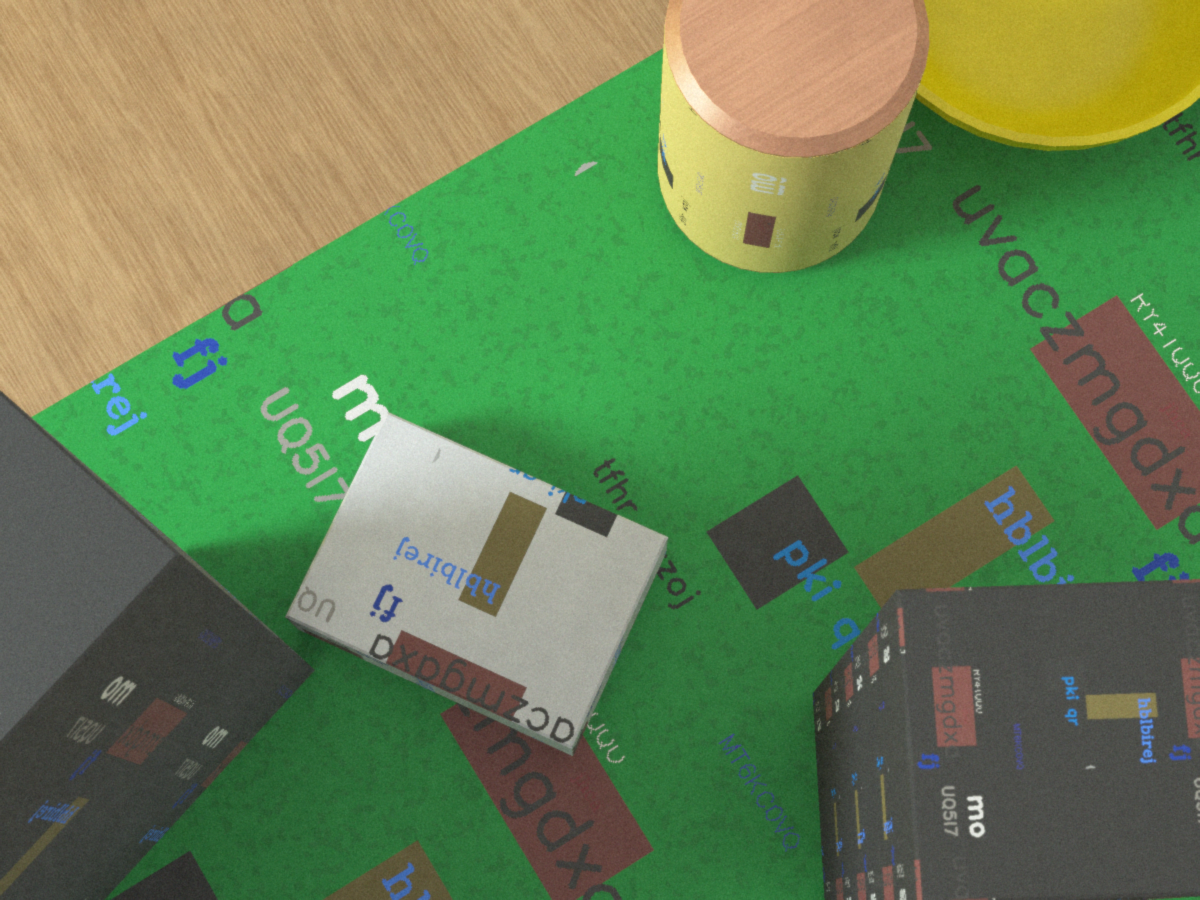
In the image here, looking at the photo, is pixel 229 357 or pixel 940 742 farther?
pixel 229 357

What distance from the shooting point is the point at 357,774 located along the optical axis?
2.066ft

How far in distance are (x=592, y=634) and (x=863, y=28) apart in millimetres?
193

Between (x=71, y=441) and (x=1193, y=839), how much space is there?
38.1 cm

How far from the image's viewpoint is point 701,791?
62.8 centimetres

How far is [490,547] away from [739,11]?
17.5cm

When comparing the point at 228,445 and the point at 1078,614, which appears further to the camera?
the point at 228,445

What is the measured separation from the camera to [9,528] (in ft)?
1.45

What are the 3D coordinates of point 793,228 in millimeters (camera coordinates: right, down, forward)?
(59, -67, 620)

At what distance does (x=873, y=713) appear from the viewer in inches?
19.20

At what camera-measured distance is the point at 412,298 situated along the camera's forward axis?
2.181 ft

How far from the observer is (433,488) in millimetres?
622

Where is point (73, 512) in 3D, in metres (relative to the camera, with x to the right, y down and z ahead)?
(-0.114, 0.014, 0.444)

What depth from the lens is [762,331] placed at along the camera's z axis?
26.03 inches

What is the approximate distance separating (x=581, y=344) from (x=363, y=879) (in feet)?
0.60

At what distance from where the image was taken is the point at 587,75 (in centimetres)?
147.7

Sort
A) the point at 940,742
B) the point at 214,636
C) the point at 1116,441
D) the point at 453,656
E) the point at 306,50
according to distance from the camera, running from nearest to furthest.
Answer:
the point at 940,742 → the point at 214,636 → the point at 453,656 → the point at 1116,441 → the point at 306,50
